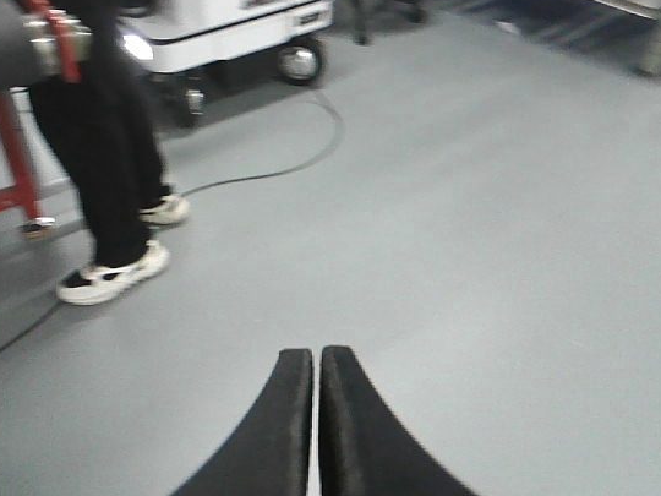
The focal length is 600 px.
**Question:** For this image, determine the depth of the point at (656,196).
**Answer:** Somewhere near 191.6 centimetres.

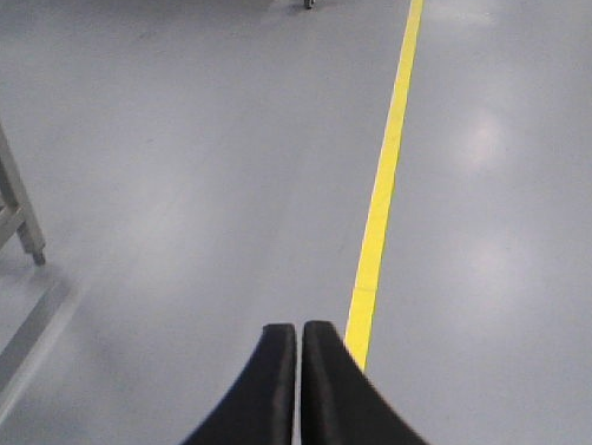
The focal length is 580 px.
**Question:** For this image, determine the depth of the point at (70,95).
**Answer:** Somewhere near 208.0 centimetres.

